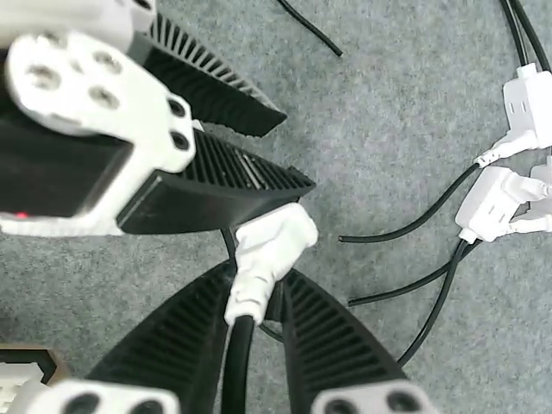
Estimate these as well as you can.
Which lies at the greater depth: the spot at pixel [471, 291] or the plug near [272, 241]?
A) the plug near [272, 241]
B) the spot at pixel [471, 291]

B

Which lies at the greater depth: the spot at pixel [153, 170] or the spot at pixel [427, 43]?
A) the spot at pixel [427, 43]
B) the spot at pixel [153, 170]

A

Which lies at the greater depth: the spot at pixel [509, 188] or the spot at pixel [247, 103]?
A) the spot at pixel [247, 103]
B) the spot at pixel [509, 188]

B

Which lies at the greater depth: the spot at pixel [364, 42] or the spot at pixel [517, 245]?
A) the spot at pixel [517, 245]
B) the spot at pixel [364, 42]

A

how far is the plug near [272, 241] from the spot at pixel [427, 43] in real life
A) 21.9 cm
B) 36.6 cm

A

